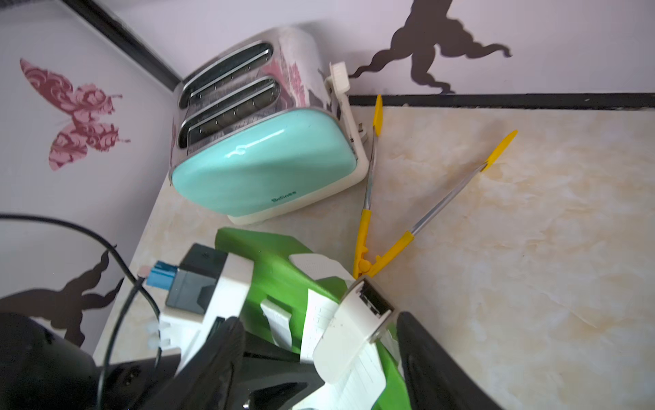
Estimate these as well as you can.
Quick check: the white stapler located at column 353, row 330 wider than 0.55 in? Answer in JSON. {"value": true}
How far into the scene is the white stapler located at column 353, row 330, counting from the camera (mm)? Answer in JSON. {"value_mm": 134}
